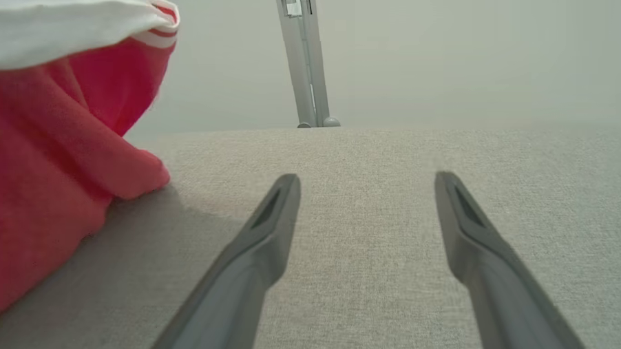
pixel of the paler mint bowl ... No paler mint bowl in this image
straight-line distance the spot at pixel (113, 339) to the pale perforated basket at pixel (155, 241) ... Not in this picture
line length the spot at pixel (264, 39) to the spot at pixel (489, 45) ... 42.5 cm
grey post position in the image ... (301, 19)
the spot at pixel (560, 281) or the spot at pixel (327, 36) in front ... The spot at pixel (560, 281)
